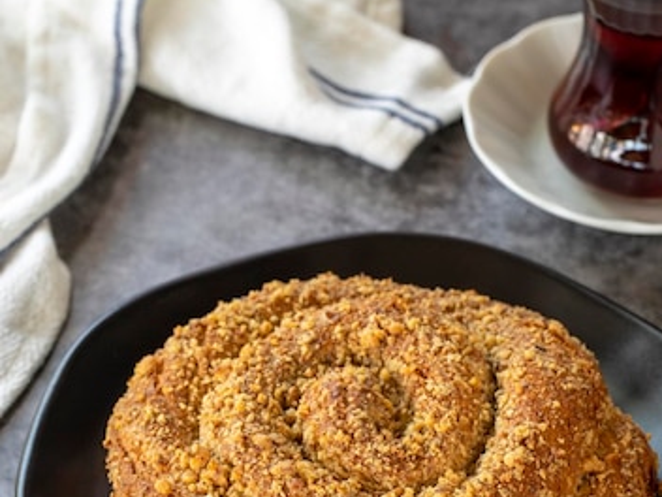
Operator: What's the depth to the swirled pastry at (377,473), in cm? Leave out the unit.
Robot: 56
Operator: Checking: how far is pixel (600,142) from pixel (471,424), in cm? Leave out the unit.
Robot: 14
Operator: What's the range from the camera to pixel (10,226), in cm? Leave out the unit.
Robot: 68
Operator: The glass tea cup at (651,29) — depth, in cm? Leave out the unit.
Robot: 65
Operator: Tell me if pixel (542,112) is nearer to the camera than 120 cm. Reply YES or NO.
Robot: YES
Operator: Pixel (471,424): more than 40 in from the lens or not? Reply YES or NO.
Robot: NO
